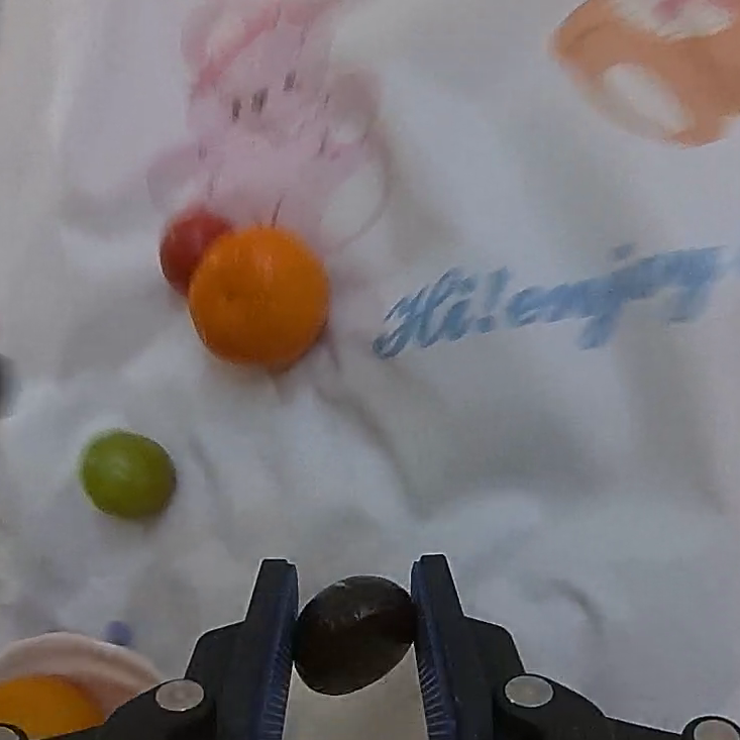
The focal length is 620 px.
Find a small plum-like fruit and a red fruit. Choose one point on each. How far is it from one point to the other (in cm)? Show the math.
Small plum-like fruit: pixel (357, 633), depth ≈ 10.6 cm
Red fruit: pixel (192, 246), depth ≈ 20.3 cm
Offset in the image plane ≈ 11.2 cm
Depth offset = 20.3 − 10.6 = 9.7 cm
Total distance = √(offset in the image plane² + depth offset²) = √(11.2² + 9.7²) = 14.8 cm
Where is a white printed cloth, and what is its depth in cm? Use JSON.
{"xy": [681, 505], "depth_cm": 13.5}
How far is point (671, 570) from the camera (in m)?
0.134
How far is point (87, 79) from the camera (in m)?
0.260
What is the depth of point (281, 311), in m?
0.177
